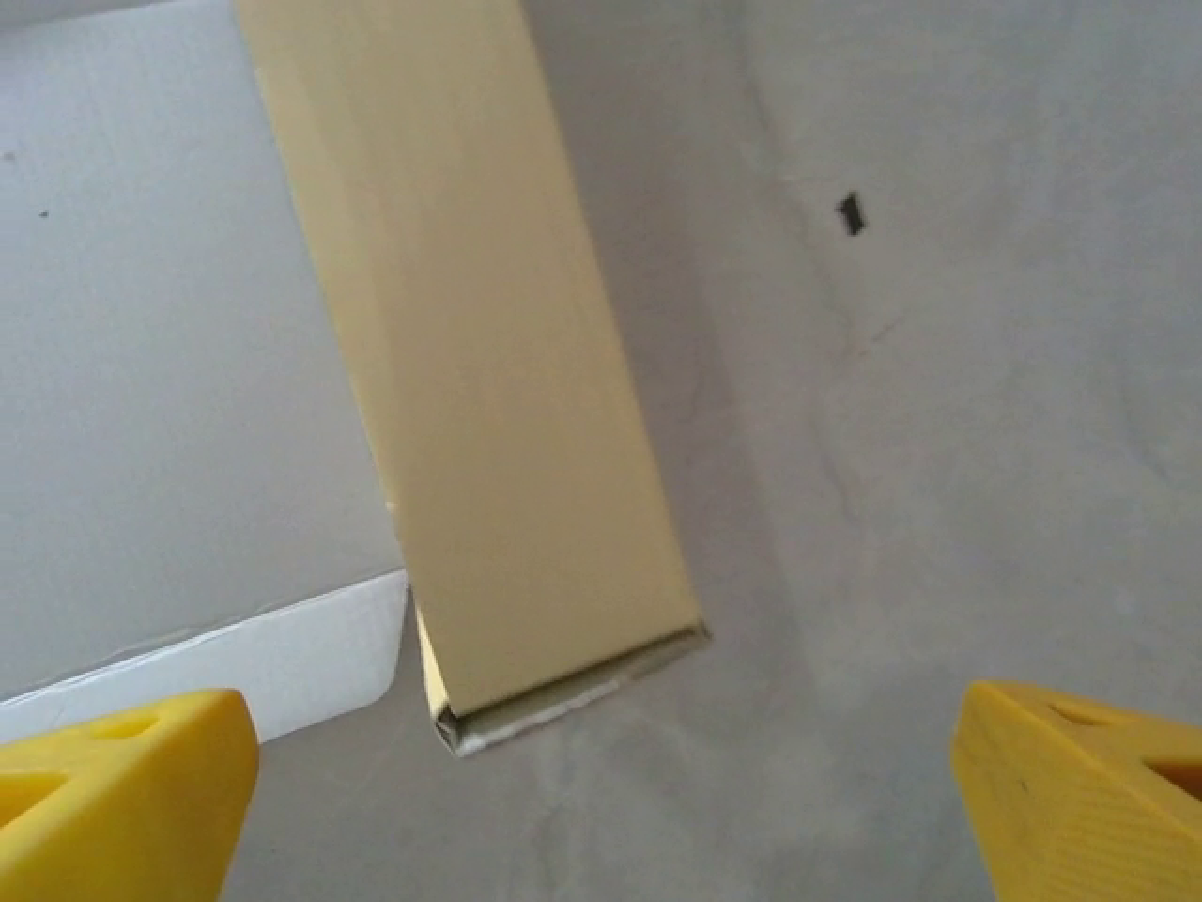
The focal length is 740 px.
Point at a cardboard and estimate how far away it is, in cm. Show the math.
Location: (607, 600)
Opposite edges: (351, 377), (608, 305)
Apparent size = √((608 - 351)² + (377 - 305)²) = 267 px
Real size ≈ 3.7 cm
Distance = focal length × real size / apparent size = 740 × 3.7 / 267 = 10.3 cm
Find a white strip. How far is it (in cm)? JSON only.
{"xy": [307, 662], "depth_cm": 23.3}
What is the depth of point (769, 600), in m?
0.264
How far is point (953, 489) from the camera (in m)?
0.279
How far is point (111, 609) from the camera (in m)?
0.221
